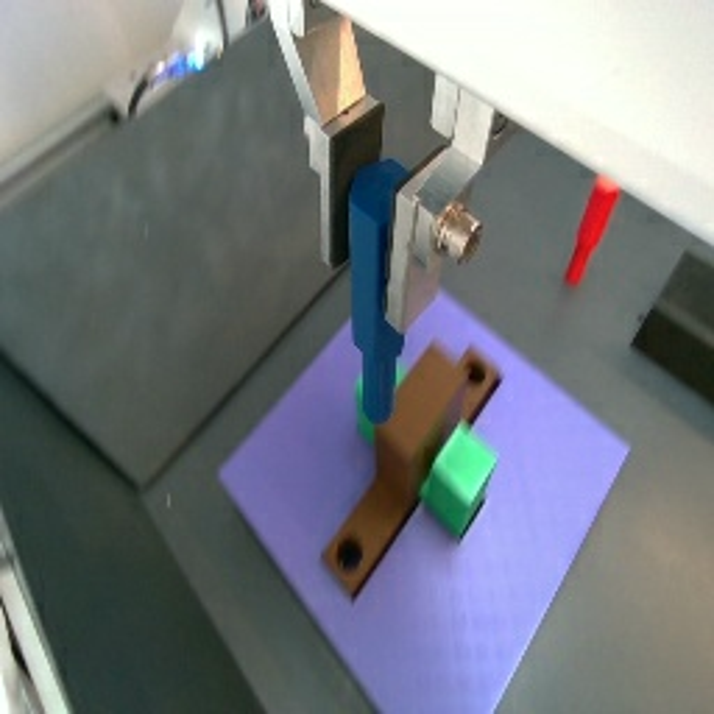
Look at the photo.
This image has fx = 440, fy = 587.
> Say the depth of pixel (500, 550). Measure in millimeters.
309 millimeters
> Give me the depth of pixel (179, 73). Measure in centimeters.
60.6 centimeters
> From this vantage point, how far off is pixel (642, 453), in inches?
15.1 inches
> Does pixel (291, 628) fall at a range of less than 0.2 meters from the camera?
no
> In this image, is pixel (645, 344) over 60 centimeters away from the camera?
no
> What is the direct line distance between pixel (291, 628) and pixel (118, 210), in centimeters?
30.8 centimeters
